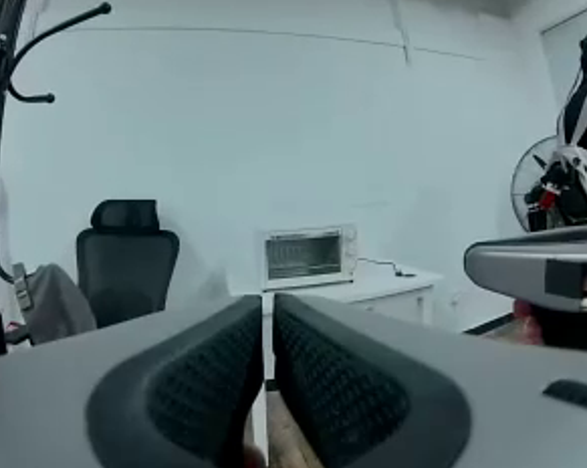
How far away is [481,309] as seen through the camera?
2292mm

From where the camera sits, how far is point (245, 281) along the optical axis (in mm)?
1495

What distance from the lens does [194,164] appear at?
5.305ft

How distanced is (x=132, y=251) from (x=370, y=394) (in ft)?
5.025

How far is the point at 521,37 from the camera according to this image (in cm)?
221.8

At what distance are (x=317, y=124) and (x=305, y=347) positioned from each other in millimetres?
1822

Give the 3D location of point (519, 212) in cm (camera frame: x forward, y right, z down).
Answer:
(207.9, 170.0, -7.4)

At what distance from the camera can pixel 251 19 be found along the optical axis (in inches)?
62.92

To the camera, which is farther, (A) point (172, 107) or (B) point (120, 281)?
(A) point (172, 107)

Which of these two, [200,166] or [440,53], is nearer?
[200,166]

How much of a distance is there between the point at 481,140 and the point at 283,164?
1.624 meters

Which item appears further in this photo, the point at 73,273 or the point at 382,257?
the point at 382,257

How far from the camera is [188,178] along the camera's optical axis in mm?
1617

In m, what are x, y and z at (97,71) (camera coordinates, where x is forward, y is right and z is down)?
(1.400, -1.158, -0.899)

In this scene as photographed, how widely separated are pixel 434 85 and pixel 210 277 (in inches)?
80.09

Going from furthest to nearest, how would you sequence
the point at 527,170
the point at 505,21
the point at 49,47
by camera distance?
the point at 505,21 > the point at 527,170 > the point at 49,47

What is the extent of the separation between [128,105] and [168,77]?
0.956 ft

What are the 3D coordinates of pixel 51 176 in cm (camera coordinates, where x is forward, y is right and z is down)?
(141.3, -136.2, -25.2)

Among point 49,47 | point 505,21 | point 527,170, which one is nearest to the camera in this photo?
point 49,47

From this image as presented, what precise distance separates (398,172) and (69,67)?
2199mm

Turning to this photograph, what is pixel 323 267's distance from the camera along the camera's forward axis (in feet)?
4.563

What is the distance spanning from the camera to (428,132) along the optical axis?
2003 millimetres

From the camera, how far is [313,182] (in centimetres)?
180.7
